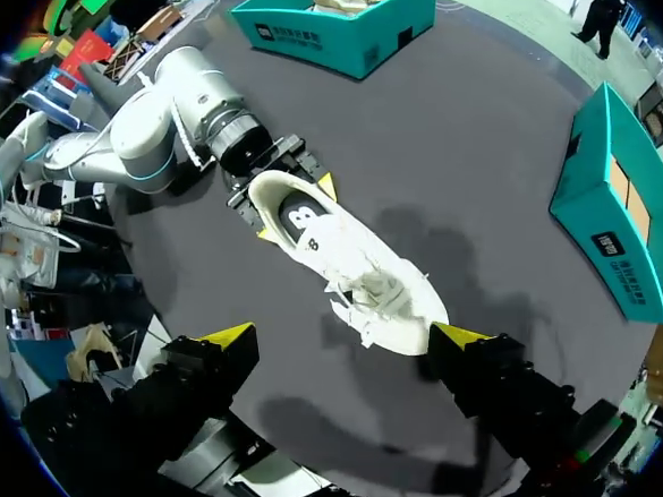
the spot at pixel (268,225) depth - 27.4 cm
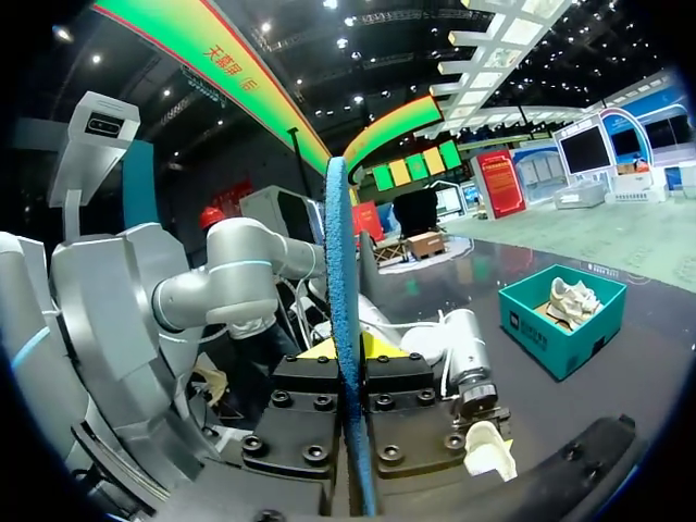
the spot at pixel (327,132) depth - 752.2 cm
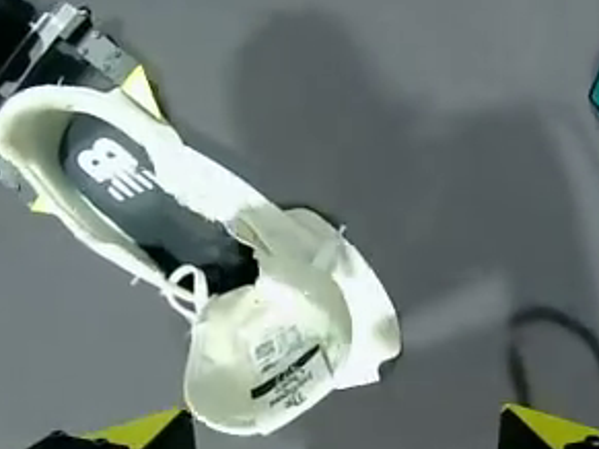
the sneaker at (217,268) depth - 28.5 cm
